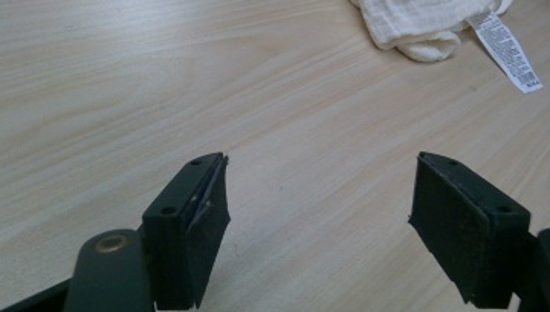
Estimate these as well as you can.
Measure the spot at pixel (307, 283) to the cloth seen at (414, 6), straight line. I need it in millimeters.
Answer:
202mm
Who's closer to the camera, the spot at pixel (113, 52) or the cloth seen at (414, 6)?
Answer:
The spot at pixel (113, 52)
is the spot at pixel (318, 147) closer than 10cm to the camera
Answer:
No
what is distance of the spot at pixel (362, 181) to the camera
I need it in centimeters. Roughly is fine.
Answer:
17cm
